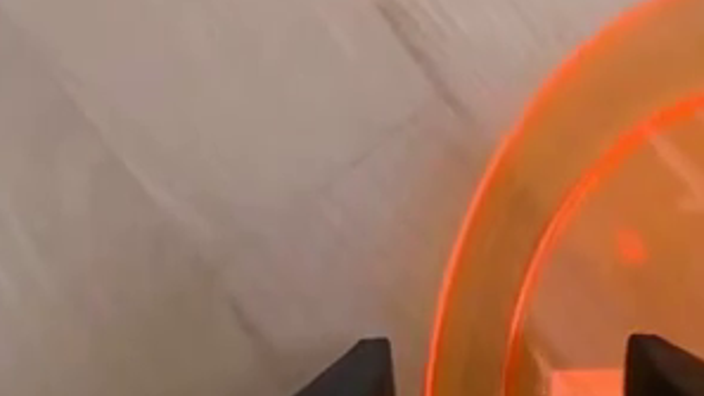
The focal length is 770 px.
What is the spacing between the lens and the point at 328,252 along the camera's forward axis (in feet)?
0.394

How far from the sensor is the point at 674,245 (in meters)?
0.132

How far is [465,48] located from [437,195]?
2.6 cm

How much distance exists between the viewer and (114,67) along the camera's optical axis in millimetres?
119

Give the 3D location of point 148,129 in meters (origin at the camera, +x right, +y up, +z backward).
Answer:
(-0.030, 0.010, -0.118)

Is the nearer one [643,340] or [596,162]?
[643,340]

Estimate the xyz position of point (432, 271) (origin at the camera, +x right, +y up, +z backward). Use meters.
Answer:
(0.013, -0.012, -0.123)

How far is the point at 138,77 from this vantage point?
11.9 cm

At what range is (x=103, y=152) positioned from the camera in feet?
0.381

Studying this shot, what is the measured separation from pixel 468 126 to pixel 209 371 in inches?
2.22

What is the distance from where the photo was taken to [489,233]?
0.412 feet

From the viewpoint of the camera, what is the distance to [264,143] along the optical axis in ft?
0.397

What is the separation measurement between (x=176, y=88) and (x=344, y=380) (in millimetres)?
55

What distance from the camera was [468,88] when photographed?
0.129 metres

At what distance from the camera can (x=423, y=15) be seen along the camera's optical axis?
0.130 metres

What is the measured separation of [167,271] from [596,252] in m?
0.070

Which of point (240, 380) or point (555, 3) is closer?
point (240, 380)

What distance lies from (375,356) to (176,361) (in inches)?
1.29

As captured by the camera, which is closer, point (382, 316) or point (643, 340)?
point (643, 340)

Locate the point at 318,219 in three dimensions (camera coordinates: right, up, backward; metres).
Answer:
(-0.005, -0.003, -0.121)
